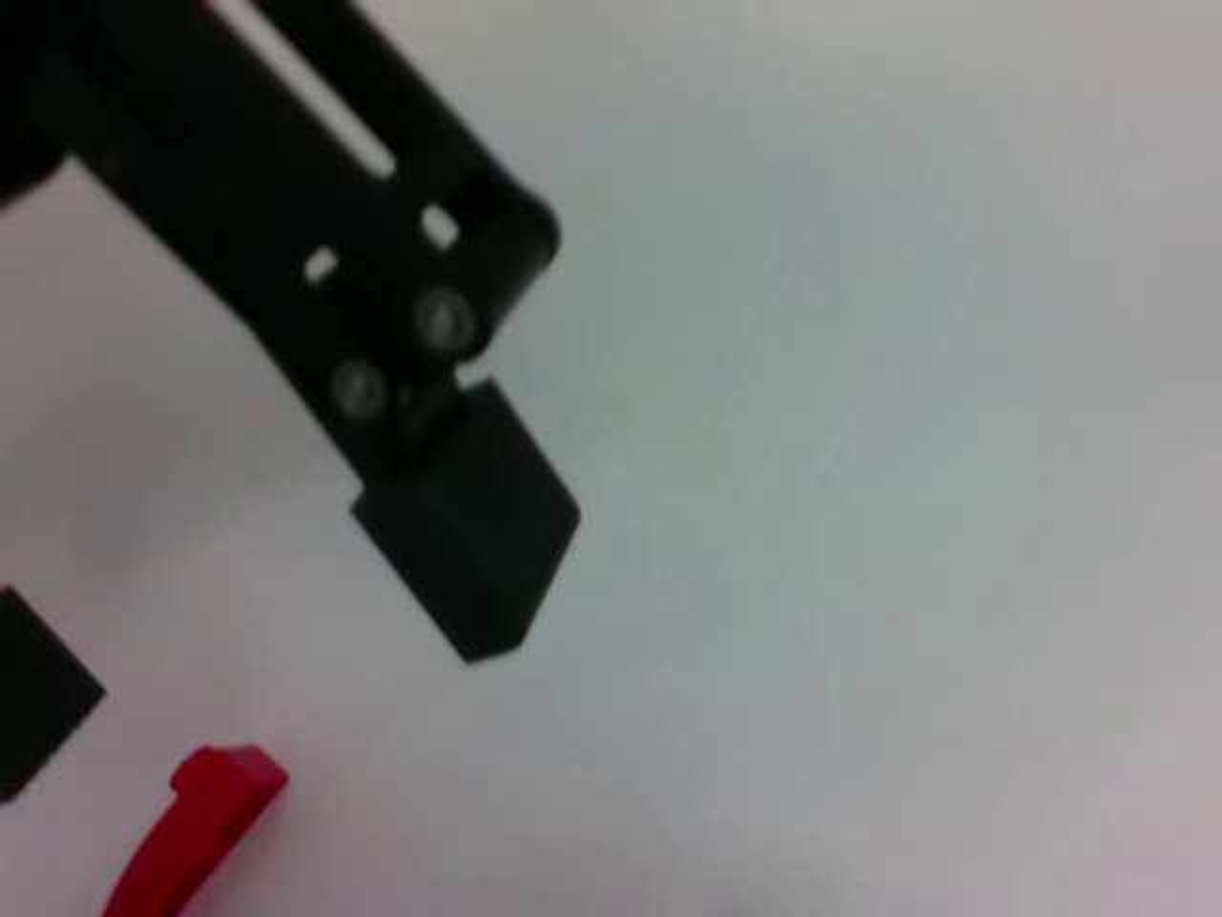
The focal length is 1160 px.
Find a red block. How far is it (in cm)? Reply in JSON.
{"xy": [201, 824], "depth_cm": 19.4}
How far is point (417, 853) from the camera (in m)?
0.20
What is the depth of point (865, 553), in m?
0.20
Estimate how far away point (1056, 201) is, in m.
0.21
